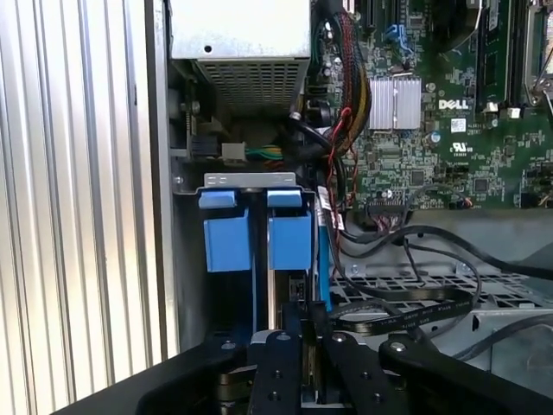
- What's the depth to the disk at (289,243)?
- About 16.1 cm.
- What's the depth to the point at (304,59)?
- About 15.4 cm.
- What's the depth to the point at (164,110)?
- About 15.0 cm.
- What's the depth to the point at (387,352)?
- About 9.8 cm.
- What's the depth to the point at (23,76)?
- About 31.1 cm.
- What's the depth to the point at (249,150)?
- About 22.7 cm.
